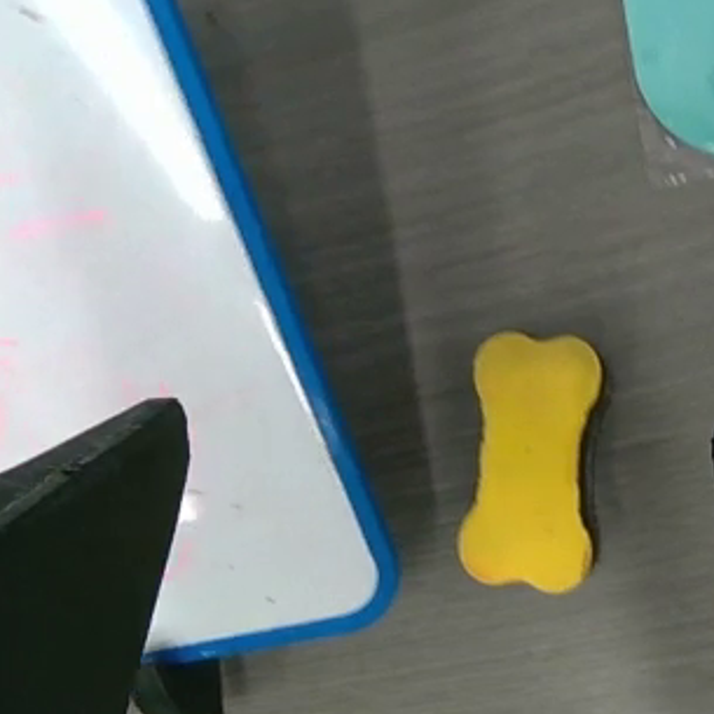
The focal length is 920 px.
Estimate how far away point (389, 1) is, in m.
0.311
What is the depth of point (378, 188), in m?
0.305
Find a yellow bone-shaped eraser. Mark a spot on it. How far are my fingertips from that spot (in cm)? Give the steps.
Where the fingertips would meet: at (445, 423), depth ≈ 14.9 cm
Yellow bone-shaped eraser: at (532, 462), depth ≈ 26.3 cm
Ahead = object depth − fingertip depth = 26.3 − 14.9 = 11.4 cm
Right of the fingertips ≈ 2.3 cm
Down from the fingertips ≈ 2.5 cm
Distance = √(ahead² + right² + down²) = √(11.4² + 2.3² + 2.5²) = 11.9 cm
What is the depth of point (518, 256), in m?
0.290
